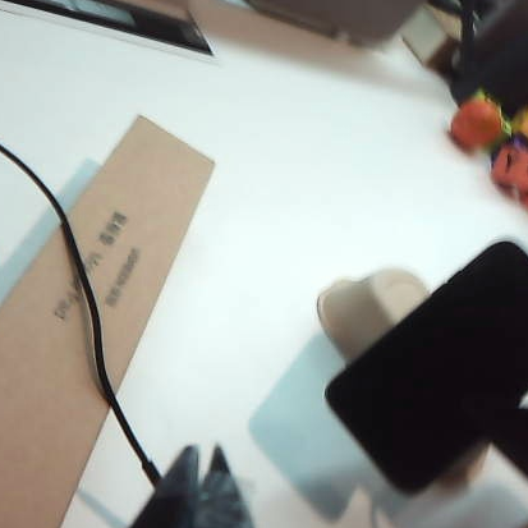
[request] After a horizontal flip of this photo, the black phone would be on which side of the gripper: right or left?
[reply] left
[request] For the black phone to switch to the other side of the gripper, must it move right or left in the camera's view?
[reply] left
